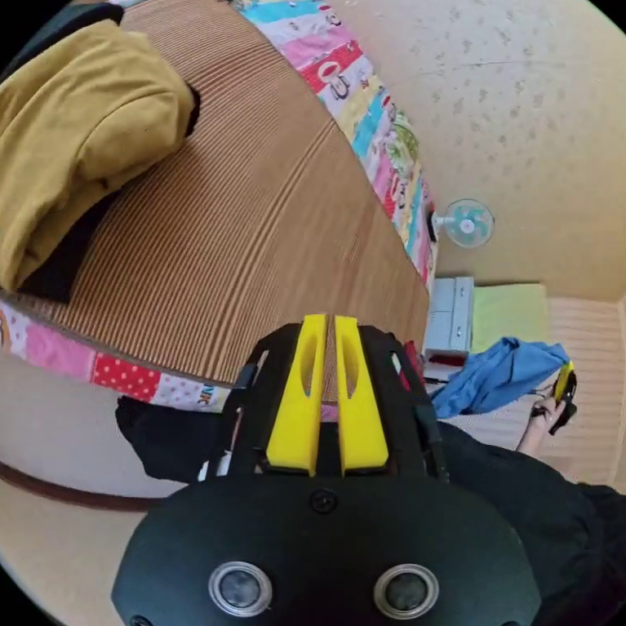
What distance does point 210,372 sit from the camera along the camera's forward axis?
0.401m

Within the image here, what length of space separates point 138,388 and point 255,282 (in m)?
0.299

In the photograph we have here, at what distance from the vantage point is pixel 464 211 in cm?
128.2

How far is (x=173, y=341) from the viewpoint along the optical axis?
349mm

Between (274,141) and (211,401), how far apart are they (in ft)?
1.907

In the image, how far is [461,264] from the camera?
2129 mm

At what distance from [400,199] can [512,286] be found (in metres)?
2.044

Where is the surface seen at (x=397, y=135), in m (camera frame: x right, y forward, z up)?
(0.416, 0.940, 0.931)

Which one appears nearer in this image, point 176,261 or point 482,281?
point 176,261

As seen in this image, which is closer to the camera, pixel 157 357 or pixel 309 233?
pixel 157 357

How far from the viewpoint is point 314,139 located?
55.0 cm

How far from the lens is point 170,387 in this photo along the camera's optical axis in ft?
1.140

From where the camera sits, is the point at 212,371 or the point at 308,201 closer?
the point at 212,371

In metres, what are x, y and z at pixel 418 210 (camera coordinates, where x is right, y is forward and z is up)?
(0.658, 1.297, 0.659)

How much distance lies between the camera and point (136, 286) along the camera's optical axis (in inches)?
11.87

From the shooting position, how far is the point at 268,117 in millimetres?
431

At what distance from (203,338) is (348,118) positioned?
2.827 ft

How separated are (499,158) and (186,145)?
1.680m

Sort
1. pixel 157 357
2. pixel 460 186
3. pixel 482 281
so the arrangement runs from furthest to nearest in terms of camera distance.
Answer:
pixel 482 281
pixel 460 186
pixel 157 357

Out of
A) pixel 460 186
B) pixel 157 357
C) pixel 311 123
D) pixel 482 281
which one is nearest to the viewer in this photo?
pixel 157 357

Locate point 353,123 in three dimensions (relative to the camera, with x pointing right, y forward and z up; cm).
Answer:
(13.5, 69.1, 71.4)

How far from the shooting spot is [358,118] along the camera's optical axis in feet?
2.343

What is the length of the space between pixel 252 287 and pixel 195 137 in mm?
324
